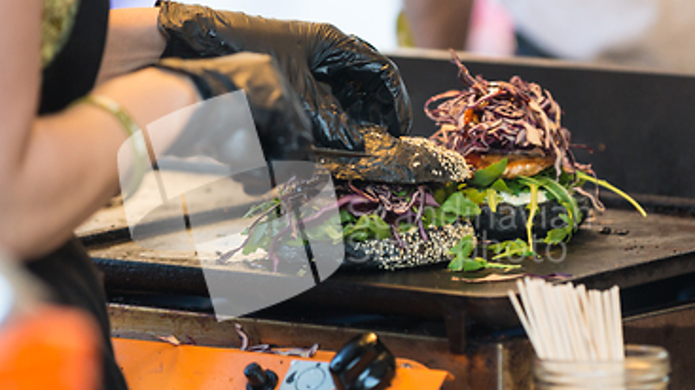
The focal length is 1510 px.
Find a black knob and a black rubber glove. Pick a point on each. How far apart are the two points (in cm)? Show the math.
Black knob: pixel (362, 368), depth ≈ 101.4 cm
Black rubber glove: pixel (305, 63), depth ≈ 102.8 cm
Difference across the image ≈ 21.0 cm
Depth difference = 102.8 − 101.4 = 1.4 cm
Straight-line distance = √(difference across the image² + depth difference²) = √(21.0² + 1.4²) = 21.0 cm
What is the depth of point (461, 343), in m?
1.044
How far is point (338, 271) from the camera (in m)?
1.150
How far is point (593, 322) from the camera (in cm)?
94.9
